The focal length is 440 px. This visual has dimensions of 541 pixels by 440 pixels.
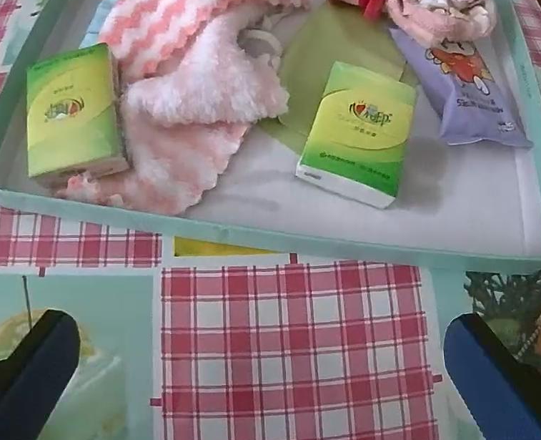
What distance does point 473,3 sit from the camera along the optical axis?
221 mm

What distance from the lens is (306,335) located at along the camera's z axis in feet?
0.63

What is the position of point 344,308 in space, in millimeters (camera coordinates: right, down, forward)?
(34, 41, 196)

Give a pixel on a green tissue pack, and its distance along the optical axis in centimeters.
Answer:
(70, 109), 18.4 centimeters

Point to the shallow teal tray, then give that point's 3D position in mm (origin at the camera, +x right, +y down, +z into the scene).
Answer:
(540,139), at (152, -42, 209)

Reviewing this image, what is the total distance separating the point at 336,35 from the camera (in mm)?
242

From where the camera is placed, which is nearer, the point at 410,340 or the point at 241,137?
the point at 410,340

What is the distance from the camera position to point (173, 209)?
0.663ft

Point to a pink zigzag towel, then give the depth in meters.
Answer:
[194, 39], 0.199 meters

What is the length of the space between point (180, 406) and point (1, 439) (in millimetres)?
118

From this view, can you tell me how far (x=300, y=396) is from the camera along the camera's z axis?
18.0 cm

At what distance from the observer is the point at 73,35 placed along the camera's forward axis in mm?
234

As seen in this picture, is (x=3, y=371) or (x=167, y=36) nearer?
(x=3, y=371)

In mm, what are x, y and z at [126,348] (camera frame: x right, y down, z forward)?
(-64, 58, 183)

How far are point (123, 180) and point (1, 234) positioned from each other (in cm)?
7.8

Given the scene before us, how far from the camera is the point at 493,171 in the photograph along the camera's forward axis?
0.733 feet

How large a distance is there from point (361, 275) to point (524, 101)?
0.15 metres

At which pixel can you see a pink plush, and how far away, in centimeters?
(454, 7), 22.3 centimeters

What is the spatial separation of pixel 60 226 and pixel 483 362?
0.19 metres

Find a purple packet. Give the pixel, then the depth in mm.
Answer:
(472, 96), 215 mm

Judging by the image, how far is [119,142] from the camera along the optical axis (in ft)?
0.61

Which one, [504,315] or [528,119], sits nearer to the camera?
[504,315]
